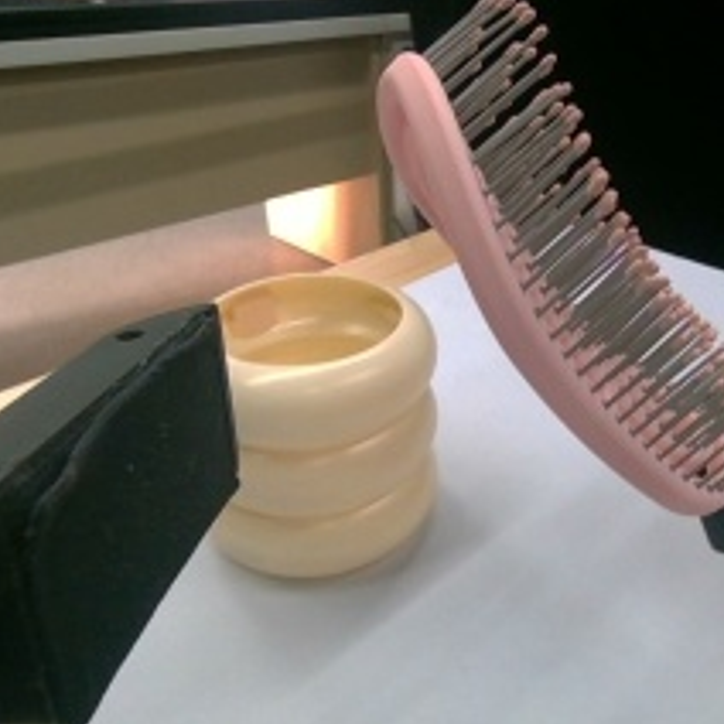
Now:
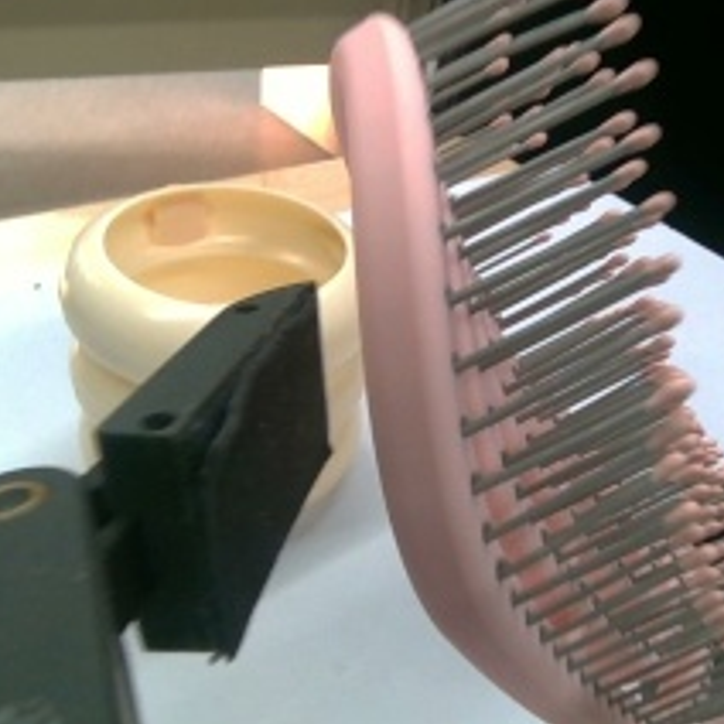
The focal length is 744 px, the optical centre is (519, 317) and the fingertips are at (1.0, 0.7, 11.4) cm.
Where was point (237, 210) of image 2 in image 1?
[299, 296]
